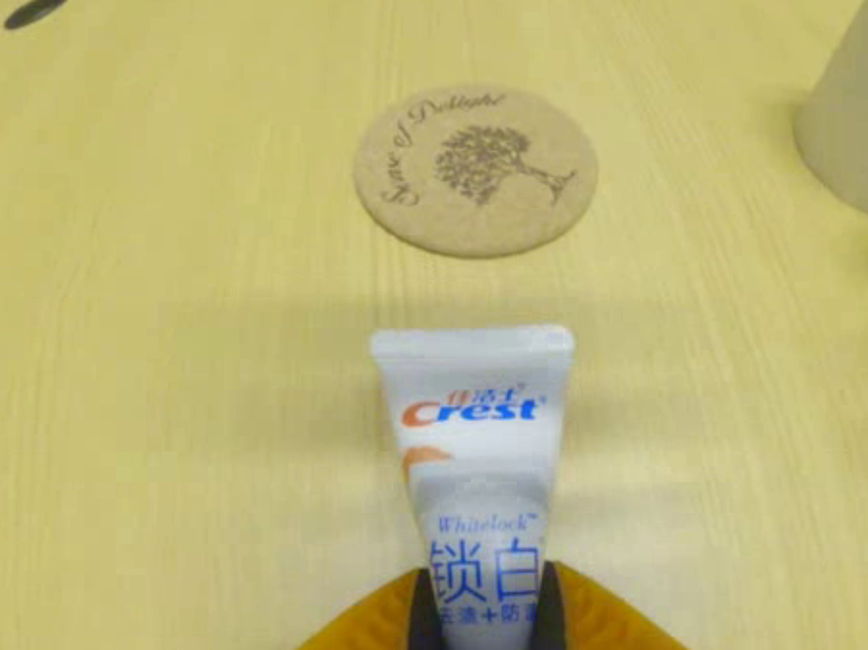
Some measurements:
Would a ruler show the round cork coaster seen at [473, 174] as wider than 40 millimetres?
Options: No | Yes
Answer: Yes
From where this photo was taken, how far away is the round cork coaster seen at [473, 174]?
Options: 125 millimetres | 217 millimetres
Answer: 217 millimetres
